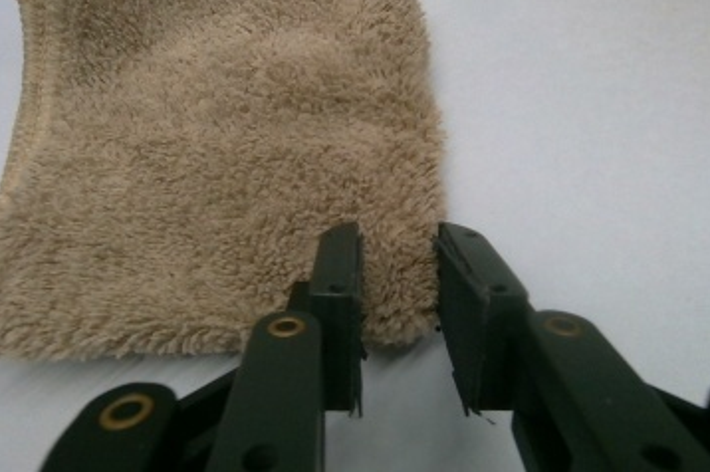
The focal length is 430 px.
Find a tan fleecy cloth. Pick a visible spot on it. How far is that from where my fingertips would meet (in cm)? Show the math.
Where the fingertips would meet: pixel (390, 262), depth ≈ 11.4 cm
Tan fleecy cloth: pixel (221, 163), depth ≈ 10.9 cm
Ahead = object depth - fingertip depth = 10.9 - 11.4 = -0.5 cm
Right of the fingertips ≈ -4.3 cm
Down from the fingertips ≈ -2.5 cm
Distance = √(ahead² + right² + down²) = √((-0.5)² + (-4.3)² + (-2.5)²) = 5.0 cm
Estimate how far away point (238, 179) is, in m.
0.107
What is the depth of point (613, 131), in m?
0.138
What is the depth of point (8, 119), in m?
0.155
